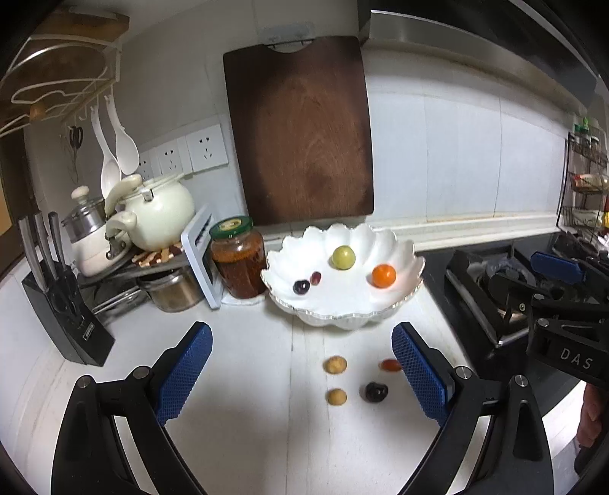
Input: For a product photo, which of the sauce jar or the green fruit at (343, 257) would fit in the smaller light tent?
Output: the green fruit
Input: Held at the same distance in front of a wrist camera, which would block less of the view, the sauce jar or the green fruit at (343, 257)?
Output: the green fruit
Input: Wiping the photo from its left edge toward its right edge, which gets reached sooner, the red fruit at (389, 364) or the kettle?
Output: the kettle
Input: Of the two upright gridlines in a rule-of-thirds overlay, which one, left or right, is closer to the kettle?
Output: left
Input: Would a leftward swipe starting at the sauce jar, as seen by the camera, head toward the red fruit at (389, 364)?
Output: no
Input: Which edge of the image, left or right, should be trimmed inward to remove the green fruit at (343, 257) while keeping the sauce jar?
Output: right
